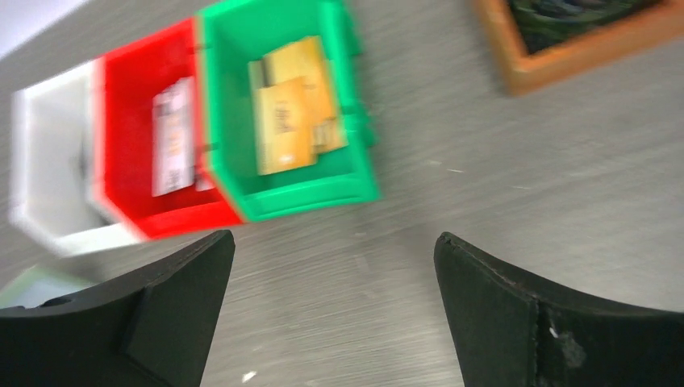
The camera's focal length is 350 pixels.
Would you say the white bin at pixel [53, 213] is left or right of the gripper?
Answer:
Horizontally, the white bin at pixel [53, 213] is offset from the gripper to the left.
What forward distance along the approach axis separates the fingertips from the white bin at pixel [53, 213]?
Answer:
The forward offset of the white bin at pixel [53, 213] from the gripper's fingertips along the approach axis is 14.5cm.
